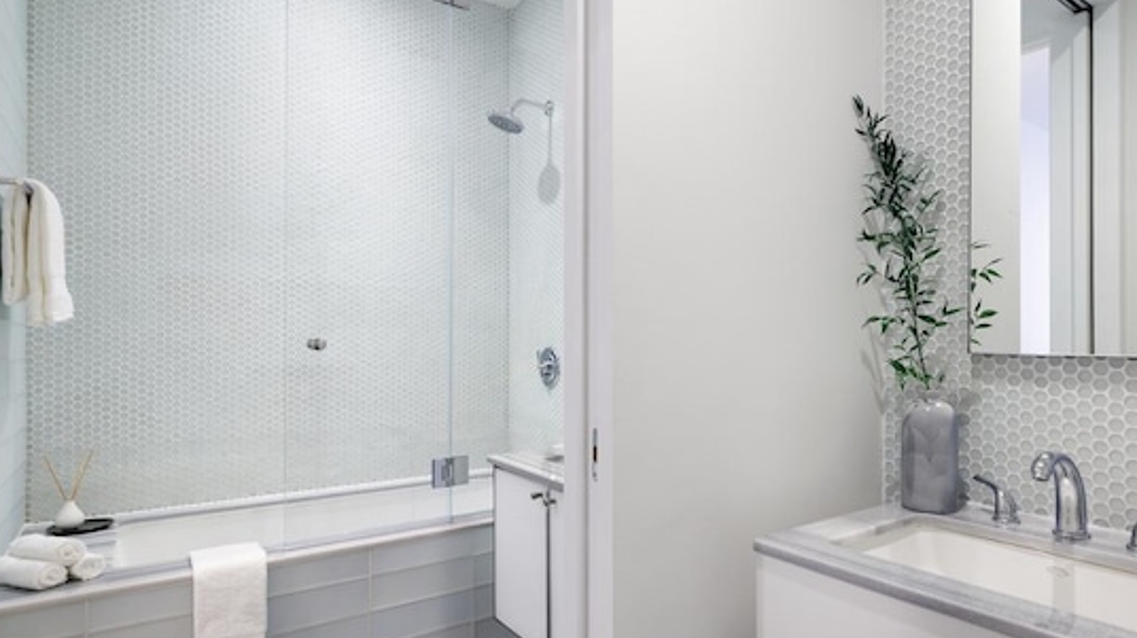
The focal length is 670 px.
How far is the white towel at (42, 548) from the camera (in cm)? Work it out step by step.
Endpoints: (11, 542), (86, 555)
Actual size ≈ 19.1 cm
Apparent size = √((86 - 11)² + (555 - 542)²) = 76 px
Distance = focal length · actual size / apparent size = 670 · 19.1 / 76 = 168.4 cm
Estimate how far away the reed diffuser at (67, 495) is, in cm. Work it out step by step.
Endpoints: (52, 462), (58, 530)
Actual size ≈ 22.6 cm
Apparent size = √((58 - 52)² + (530 - 462)²) = 68 px
Distance = focal length · actual size / apparent size = 670 · 22.6 / 68 = 222.7 cm
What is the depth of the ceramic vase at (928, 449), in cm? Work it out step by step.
Endpoints: (932, 398), (931, 514)
Actual size ≈ 25.3 cm
Apparent size = √((932 - 931)² + (514 - 398)²) = 116 px
Distance = focal length · actual size / apparent size = 670 · 25.3 / 116 = 146.1 cm
